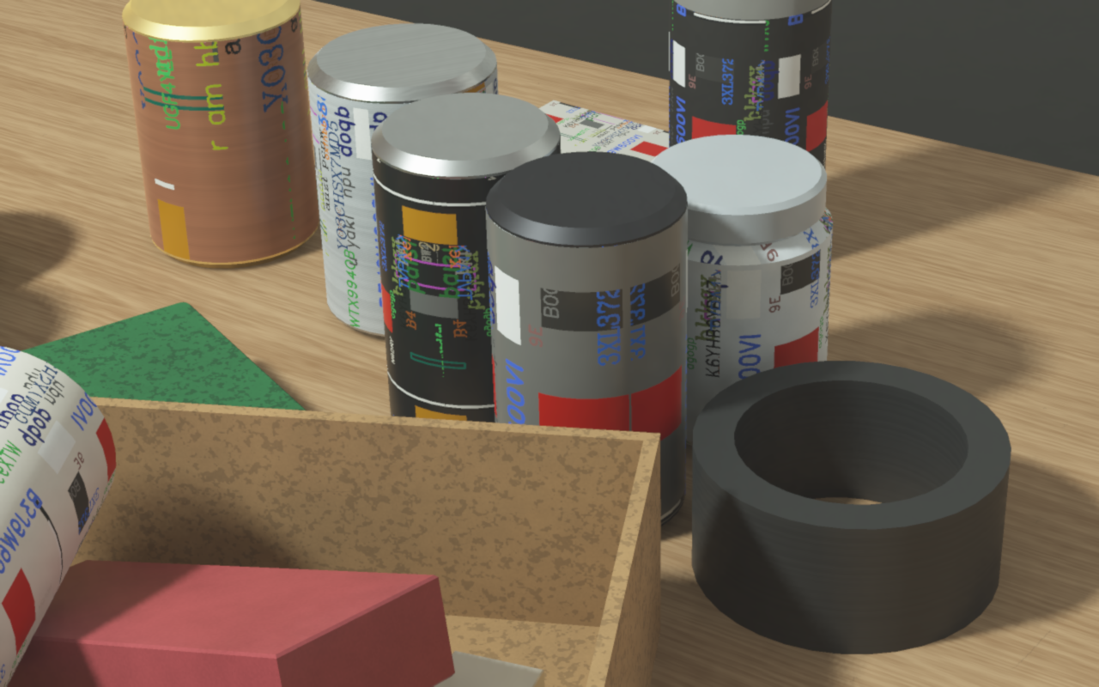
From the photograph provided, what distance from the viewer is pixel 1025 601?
2.321ft

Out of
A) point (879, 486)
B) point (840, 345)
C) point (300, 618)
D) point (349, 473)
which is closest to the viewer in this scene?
point (300, 618)

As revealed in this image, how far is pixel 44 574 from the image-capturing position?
60.3 centimetres

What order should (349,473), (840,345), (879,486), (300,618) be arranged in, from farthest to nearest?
(840,345) > (879,486) > (349,473) > (300,618)

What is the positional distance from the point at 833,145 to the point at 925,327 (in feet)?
0.584

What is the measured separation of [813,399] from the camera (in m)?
0.742

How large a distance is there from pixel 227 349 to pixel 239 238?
132 mm

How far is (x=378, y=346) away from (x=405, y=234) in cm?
12.9

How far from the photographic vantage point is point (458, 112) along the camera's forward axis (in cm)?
76.2

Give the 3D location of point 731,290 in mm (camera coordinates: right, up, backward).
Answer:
(63, 18, -751)

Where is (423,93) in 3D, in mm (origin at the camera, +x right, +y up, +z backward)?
(-47, 94, -814)

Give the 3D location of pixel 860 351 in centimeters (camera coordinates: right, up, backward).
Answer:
(12.3, -0.3, -85.2)

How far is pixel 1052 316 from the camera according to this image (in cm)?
87.3

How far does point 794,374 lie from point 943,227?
8.94 inches

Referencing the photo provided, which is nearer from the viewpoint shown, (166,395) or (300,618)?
(300,618)

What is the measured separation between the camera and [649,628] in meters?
0.663

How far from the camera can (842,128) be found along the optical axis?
40.90 inches

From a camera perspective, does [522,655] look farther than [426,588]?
Yes

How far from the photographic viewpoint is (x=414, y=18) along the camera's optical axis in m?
3.230

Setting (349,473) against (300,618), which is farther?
(349,473)

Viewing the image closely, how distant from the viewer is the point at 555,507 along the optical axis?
676 millimetres

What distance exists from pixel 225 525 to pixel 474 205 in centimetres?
13.6

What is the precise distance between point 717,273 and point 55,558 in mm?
256
